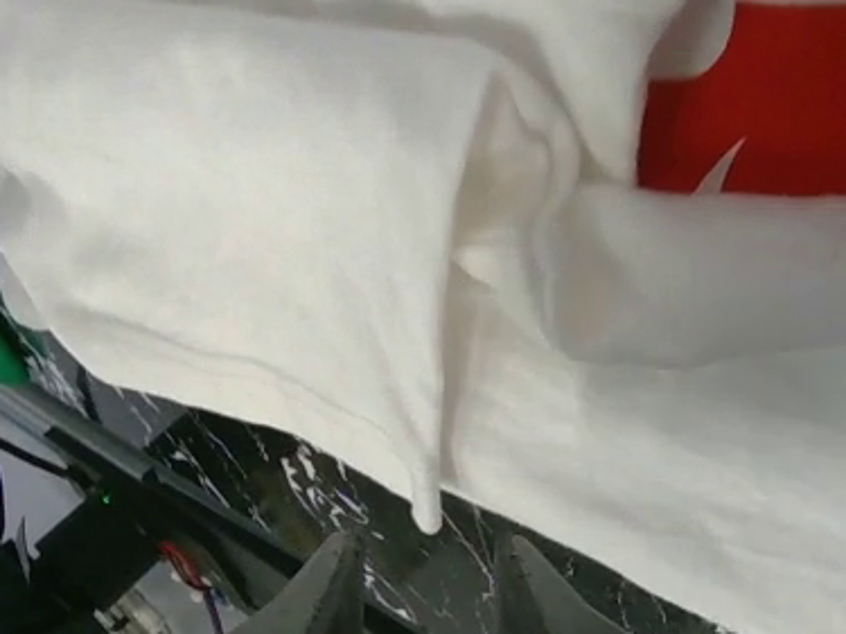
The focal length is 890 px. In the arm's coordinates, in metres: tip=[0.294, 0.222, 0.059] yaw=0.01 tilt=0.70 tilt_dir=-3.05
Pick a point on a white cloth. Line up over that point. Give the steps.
White cloth: at (256, 199)
Going straight down, the gripper lands at: (552, 418)
Offset right in the image ≈ -0.067 m
Offset up in the image ≈ 0.023 m
Image right, in the arm's axes = (cos(yaw), sin(yaw)) = (cos(0.01), sin(0.01)) = (1.000, 0.010)
Image up, in the arm's axes = (-sin(yaw), cos(yaw)) = (-0.010, 1.000)
Move = offset right · image right + offset up · image up = -0.067 · (1.000, 0.010) + 0.023 · (-0.010, 1.000) = (-0.067, 0.022) m
Target = tip + move = (0.294, 0.222) + (-0.067, 0.022) = (0.227, 0.244) m
Distance to move = √((-0.067)² + 0.022²) = 0.071 m
Lined up before moving (within 0.02 m)? 0.071 ≥ 0.02, so no
